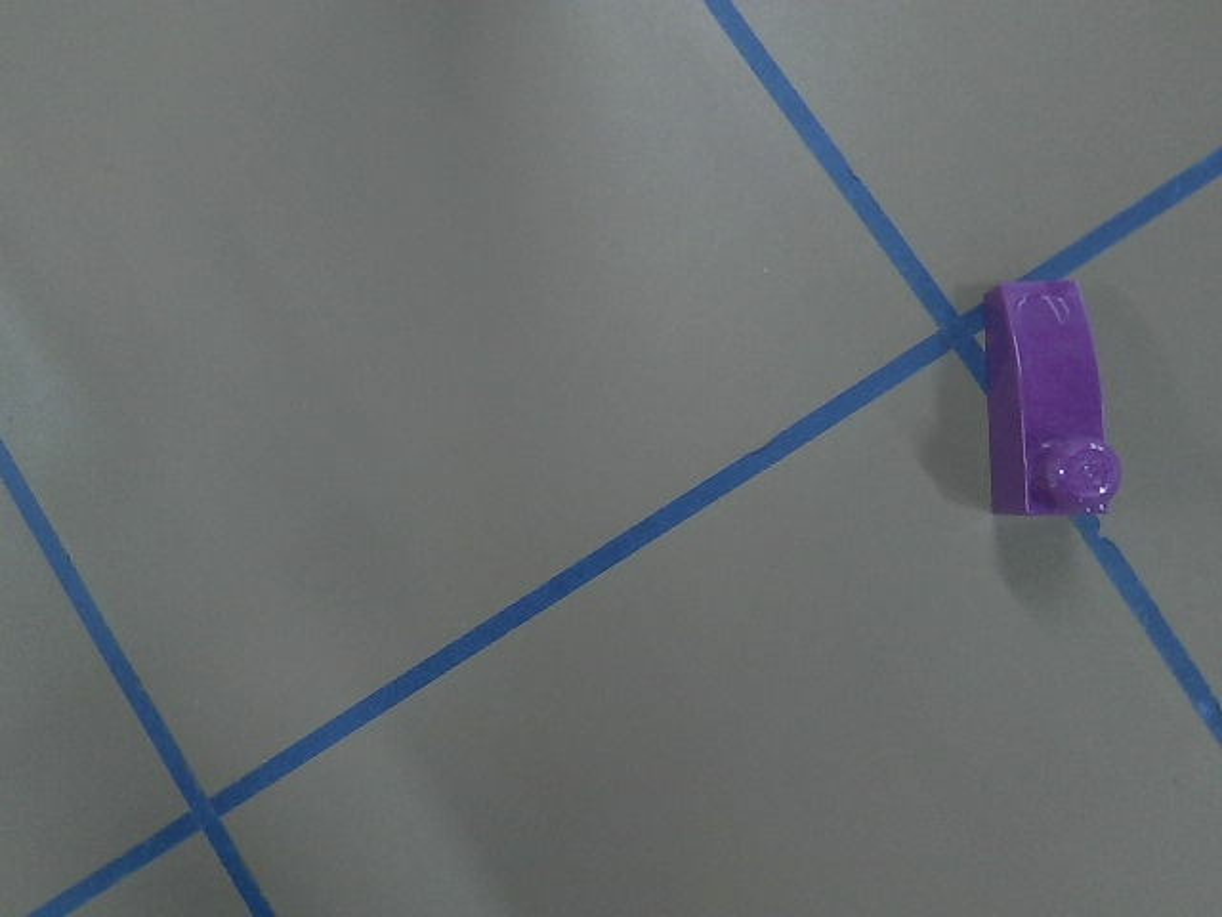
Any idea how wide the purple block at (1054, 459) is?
A gripper closing on the purple block at (1054, 459) needs an opening of about 1.6 in.
